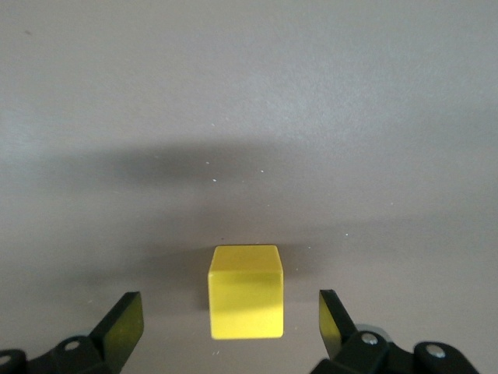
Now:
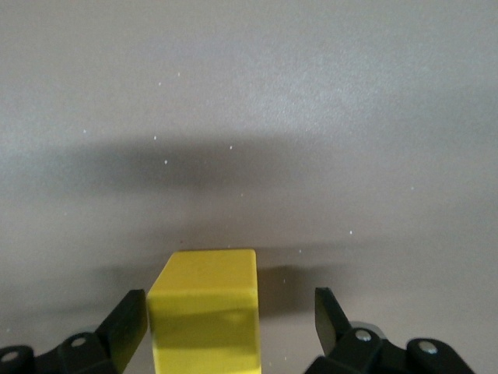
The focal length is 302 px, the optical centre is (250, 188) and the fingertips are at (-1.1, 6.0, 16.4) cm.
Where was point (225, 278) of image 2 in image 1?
[259, 261]
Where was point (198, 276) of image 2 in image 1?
[240, 262]
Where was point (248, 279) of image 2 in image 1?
[275, 265]
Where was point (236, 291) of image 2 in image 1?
[269, 271]
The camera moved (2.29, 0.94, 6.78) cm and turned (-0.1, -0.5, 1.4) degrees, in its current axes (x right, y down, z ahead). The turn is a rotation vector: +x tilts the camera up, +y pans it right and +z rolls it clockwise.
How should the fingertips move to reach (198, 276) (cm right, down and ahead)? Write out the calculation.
Match in image 1: (240, 262)
Lens distortion: small
Without the rotation = (240, 262) rotated by (0.1, 0.5, -1.4) degrees = (244, 262)
Parallax in x = 244 - 198 = 46 px
Pixels from centre = 244 - 250 = -6 px
Depth = (focal length × move right - pixels from centre × move ahead) / parallax = (302 × 2.29 - (-6) × 6.78) / 46 = (691.58 - (-40.68)) / 46 = 732.26 / 46 = 15.9 cm
Right of the camera = (x - centre x) × depth / focal length = (198 - 250) × 15.9 / 302 = -2.7 cm
Down from the camera = (y - centre y) × depth / focal length = (276 - 188) × 15.9 / 302 = 4.6 cm
Offset = (right, down, depth) - fingertips = (-2.7, 4.6, 15.9) - (-1.1, 6.0, 16.4) = (-1.6, -1.4, -0.5) cm
If I closed now, would that point be between the fingertips? maybe
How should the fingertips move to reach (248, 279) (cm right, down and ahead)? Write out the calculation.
Match in image 1: (275, 265)
Lens distortion: small
Without the rotation = (275, 265) rotated by (0.1, 0.5, -1.4) degrees = (280, 264)
Parallax in x = 280 - 248 = 32 px
Pixels from centre = 280 - 250 = 30 px
Depth = (focal length × move right - pixels from centre × move ahead) / parallax = (302 × 2.29 - 30 × 6.78) / 32 = (691.58 - 203.4) / 32 = 488.18 / 32 = 15.3 cm
Right of the camera = (x - centre x) × depth / focal length = (248 - 250) × 15.3 / 302 = -0.1 cm
Down from the camera = (y - centre y) × depth / focal length = (279 - 188) × 15.3 / 302 = 4.6 cm
Offset = (right, down, depth) - fingertips = (-0.1, 4.6, 15.3) - (-1.1, 6.0, 16.4) = (1.0, -1.4, -1.1) cm
If I closed now, would that point be between the fingertips? maybe
